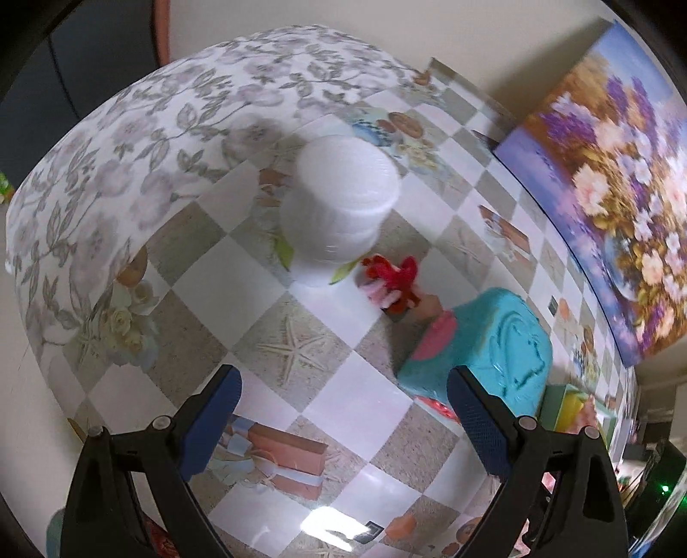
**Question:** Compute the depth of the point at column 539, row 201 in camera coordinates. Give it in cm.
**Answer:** 31.2 cm.

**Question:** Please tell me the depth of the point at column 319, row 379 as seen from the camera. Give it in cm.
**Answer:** 18.0 cm.

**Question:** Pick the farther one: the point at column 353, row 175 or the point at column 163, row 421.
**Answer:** The point at column 353, row 175.

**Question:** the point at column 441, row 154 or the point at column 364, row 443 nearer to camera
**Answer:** The point at column 364, row 443.

